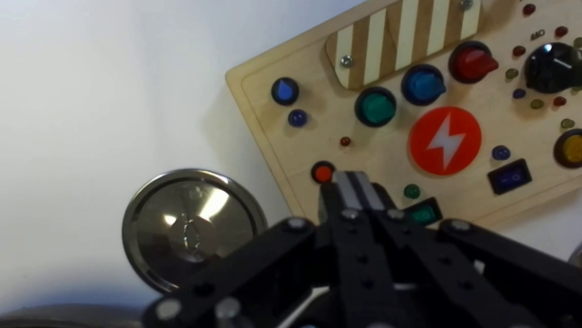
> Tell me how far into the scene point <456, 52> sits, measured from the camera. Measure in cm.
19.6 centimeters
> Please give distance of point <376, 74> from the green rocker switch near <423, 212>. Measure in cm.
8.1 centimeters
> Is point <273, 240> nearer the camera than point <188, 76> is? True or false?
true
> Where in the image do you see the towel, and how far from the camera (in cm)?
I can't find the towel in this picture.
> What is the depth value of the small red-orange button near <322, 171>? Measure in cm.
21.3 centimeters
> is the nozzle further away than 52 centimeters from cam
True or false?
I can't find the nozzle in this picture.
